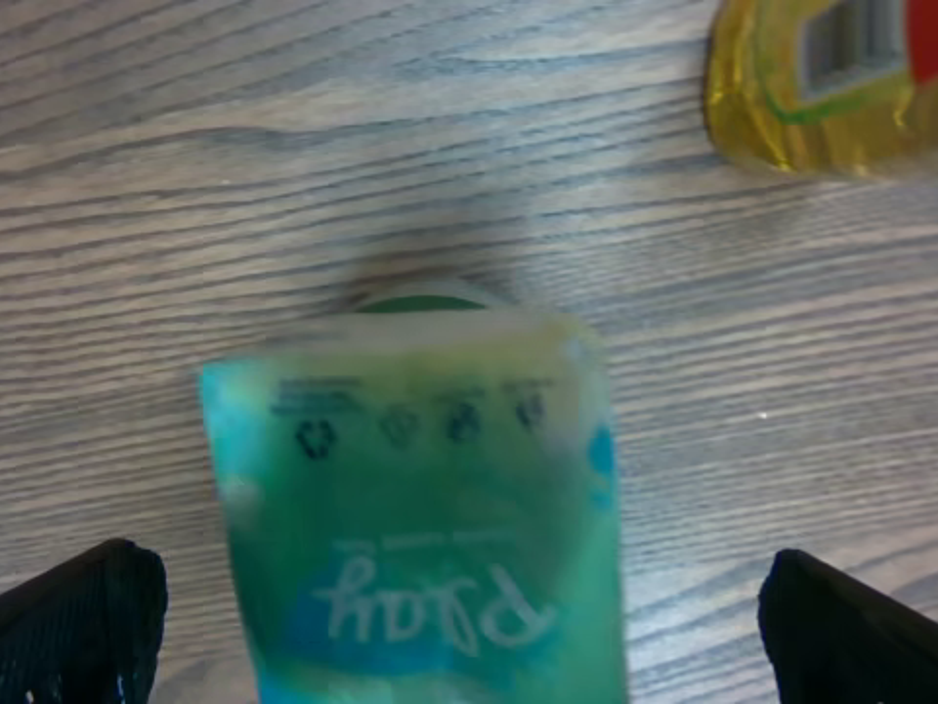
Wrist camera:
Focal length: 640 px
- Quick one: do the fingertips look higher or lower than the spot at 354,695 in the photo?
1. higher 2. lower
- 1. higher
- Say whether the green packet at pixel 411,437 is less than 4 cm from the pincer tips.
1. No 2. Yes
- 2. Yes
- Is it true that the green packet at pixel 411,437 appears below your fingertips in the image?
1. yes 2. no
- 2. no
